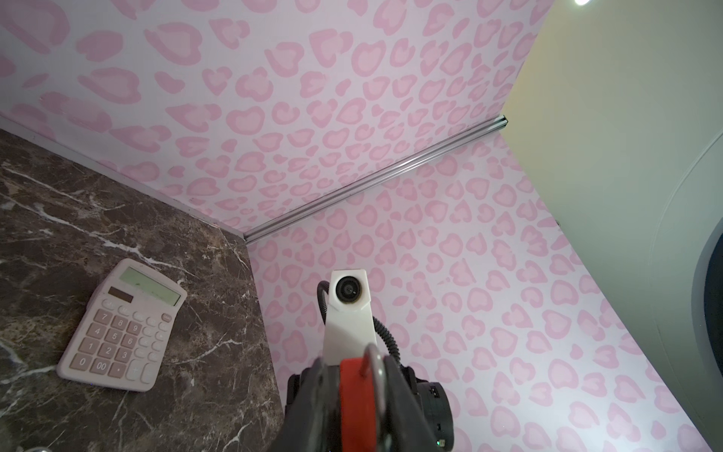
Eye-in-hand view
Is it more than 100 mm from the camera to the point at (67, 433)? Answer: Yes.
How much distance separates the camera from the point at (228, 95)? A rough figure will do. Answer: ~443 mm.
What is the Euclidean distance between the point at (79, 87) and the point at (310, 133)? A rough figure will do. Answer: ~376 mm.
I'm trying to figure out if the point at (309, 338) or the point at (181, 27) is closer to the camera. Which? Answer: The point at (181, 27).
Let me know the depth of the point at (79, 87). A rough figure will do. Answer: ~347 mm.
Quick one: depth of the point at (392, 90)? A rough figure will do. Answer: ~583 mm.
